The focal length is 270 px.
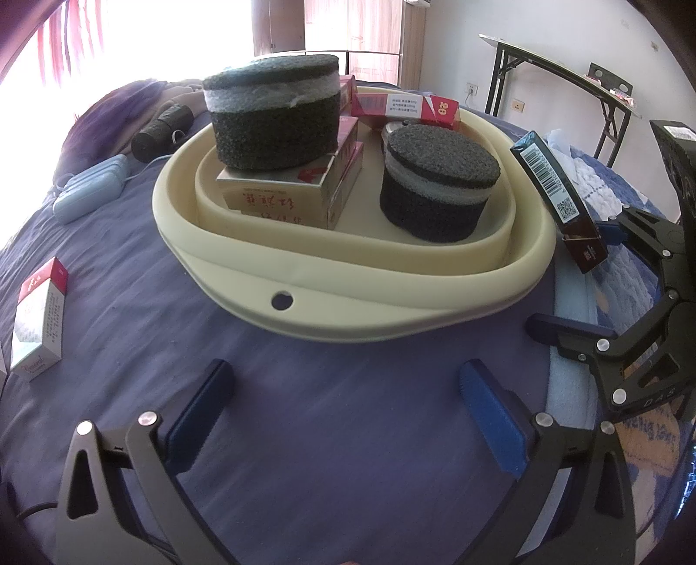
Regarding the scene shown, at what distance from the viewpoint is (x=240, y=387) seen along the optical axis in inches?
4.72

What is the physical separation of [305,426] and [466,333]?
9.8cm

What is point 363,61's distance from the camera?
128.8 cm

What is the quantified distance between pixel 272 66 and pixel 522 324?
0.19m

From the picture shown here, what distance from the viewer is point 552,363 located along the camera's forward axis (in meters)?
0.12

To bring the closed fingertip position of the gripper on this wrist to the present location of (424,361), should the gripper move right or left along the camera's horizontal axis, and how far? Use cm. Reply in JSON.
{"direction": "right", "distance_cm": 4.0}

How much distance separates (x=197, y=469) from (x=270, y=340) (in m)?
0.08

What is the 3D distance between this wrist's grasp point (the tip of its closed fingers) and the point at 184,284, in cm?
11.2

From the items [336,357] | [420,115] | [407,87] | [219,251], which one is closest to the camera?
[219,251]

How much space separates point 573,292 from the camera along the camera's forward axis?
145 millimetres

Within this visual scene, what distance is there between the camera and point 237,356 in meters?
0.13

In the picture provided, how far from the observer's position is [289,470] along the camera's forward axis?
0.326ft

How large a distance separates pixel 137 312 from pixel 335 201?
0.15 metres

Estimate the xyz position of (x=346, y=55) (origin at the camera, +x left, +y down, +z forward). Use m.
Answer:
(0.006, -1.533, 1.293)

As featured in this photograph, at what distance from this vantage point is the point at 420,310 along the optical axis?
0.09 metres

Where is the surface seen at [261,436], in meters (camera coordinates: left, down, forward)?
(0.040, 0.070, 0.108)

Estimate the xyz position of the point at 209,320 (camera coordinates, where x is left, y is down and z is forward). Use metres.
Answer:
(0.078, 0.019, 0.138)

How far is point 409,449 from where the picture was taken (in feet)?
0.35

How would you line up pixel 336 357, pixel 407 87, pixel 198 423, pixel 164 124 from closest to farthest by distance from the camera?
pixel 198 423
pixel 336 357
pixel 164 124
pixel 407 87

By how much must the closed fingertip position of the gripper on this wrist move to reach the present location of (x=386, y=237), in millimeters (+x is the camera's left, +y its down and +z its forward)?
(-23, -64, 22)

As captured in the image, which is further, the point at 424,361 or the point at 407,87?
the point at 407,87

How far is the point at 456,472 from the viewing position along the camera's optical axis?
0.318ft

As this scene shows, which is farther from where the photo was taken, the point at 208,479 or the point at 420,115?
the point at 420,115

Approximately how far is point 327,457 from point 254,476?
37 millimetres

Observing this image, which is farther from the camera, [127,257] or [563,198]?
[127,257]

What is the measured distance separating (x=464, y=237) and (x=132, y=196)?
1.026ft

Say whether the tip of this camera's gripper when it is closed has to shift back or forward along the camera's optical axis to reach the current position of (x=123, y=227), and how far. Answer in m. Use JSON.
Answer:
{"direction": "forward", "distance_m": 0.052}
